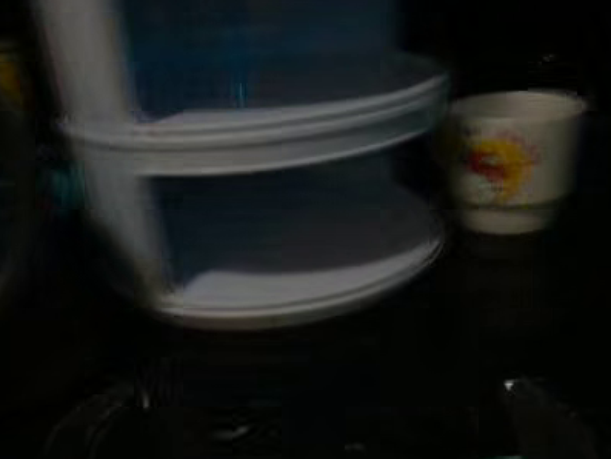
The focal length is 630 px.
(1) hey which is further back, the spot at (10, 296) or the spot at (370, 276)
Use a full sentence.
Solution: Between the spot at (370, 276) and the spot at (10, 296), the one that lies farther from the camera is the spot at (370, 276).
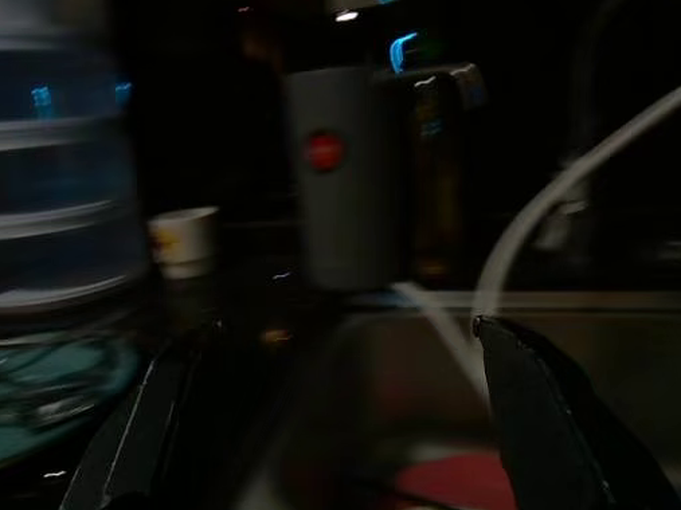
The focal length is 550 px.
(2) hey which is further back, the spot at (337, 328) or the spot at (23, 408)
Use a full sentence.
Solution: Between the spot at (23, 408) and the spot at (337, 328), the one that lies farther from the camera is the spot at (337, 328).
